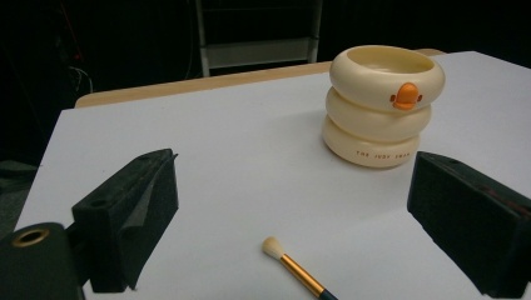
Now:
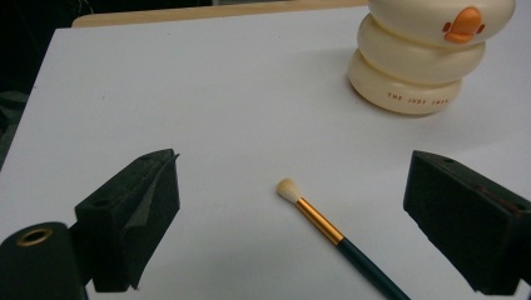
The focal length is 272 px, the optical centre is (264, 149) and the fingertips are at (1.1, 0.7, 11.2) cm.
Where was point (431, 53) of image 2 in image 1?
[387, 117]
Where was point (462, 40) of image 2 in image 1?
[407, 107]
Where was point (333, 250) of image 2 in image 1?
out of view
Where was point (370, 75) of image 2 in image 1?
[340, 136]
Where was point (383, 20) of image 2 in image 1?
[344, 93]
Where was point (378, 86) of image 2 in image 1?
[348, 145]
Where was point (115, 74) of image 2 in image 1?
[114, 148]
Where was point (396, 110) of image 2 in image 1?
[366, 165]
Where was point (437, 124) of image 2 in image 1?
[403, 175]
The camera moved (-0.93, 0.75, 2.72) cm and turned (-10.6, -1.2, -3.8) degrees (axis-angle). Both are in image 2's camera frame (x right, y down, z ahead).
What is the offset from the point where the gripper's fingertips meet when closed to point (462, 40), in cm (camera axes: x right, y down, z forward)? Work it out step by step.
In image 1: (407, 107)
Lens distortion: small
With the camera's turn undone = (407, 107) rotated by (10.6, 1.2, 3.8) degrees = (425, 63)
Shift in x = 425 - 462 = -37 px
Pixels from centre = 425 - 264 = 161 px
Depth = (focal length * move right - pixels from centre * move ahead) / shift = (272 * (-0.93) - 161 * 2.72) / (-37) = (-252.96 - 437.92) / (-37) = -690.88 / (-37) = 18.7 cm
Right of the camera ≈ 13.8 cm
Down from the camera ≈ -7.6 cm
Offset = (right, down, depth) - fingertips = (13.8, -7.6, 18.7) - (1.1, 0.7, 11.2) = (12.7, -8.3, 7.5) cm
Between the fingers? no
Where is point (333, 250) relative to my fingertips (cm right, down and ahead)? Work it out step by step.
In image 1: out of view, so can't triangulate
Depth ≈ 16.0 cm
Right of the camera = (x - centre x) * depth / focal length = (333 - 264) * 16.0 / 272 = 4.1 cm
Down from the camera = (y - centre y) * depth / focal length = (250 - 149) * 16.0 / 272 = 5.9 cm
Offset = (right, down, depth) - fingertips = (4.1, 5.9, 16.0) - (1.1, 0.7, 11.2) = (3.0, 5.2, 4.8) cm
Between the fingers? no
